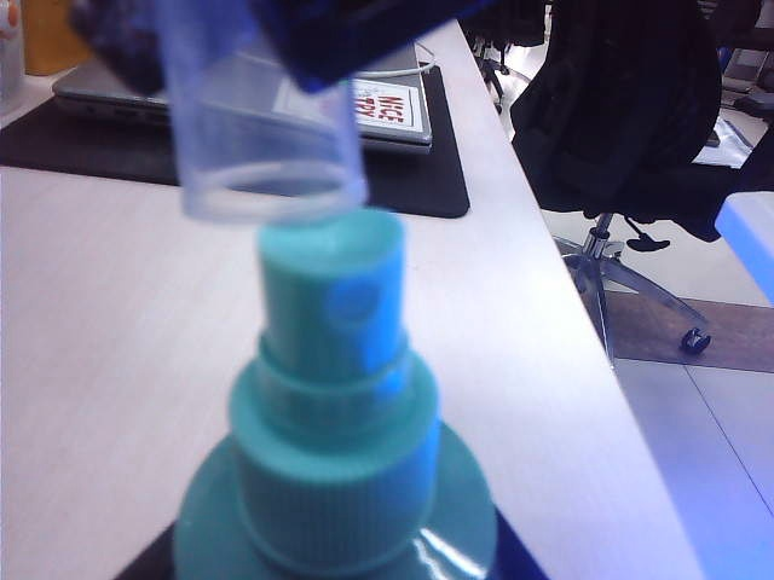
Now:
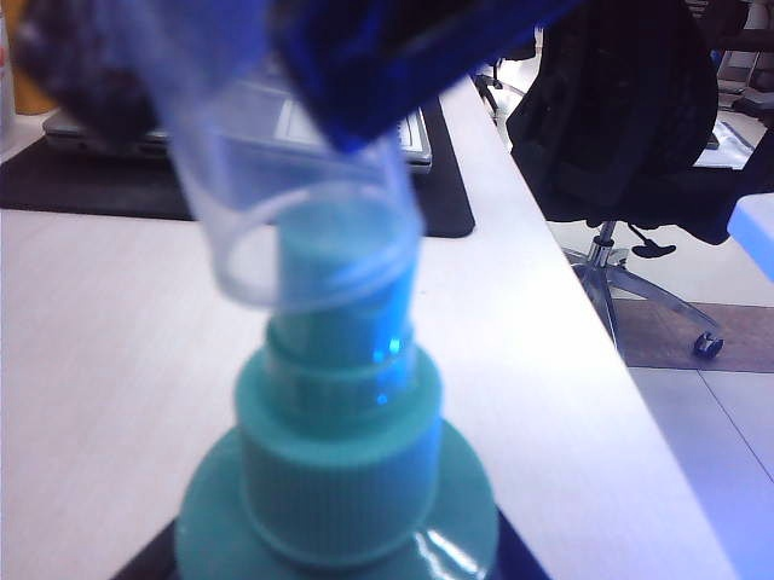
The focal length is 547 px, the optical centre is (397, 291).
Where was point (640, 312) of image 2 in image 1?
[631, 305]
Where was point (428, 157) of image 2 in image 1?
[428, 138]
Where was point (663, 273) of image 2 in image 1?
[656, 268]
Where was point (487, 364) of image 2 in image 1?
[473, 338]
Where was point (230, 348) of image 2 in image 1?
[229, 311]
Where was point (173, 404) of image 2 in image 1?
[174, 359]
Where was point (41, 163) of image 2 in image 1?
[49, 125]
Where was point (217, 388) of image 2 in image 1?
[215, 347]
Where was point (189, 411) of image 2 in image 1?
[188, 367]
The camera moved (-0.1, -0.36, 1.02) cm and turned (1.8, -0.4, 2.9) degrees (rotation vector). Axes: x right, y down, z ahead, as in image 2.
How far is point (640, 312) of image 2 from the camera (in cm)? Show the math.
In image 1: (631, 305)
Lens distortion: small
With the camera's turn undone = (631, 305) rotated by (-1.8, 0.4, -2.9) degrees = (637, 310)
Shift in x = 637 - 640 = -3 px, too small to triangulate
Depth ≈ 128.2 cm
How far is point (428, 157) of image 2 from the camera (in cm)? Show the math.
In image 1: (428, 138)
Lens distortion: small
With the camera's turn undone = (428, 138) rotated by (-1.8, 0.4, -2.9) degrees = (424, 155)
Shift in x = 424 - 428 = -4 px, too small to triangulate
Depth ≈ 32.7 cm
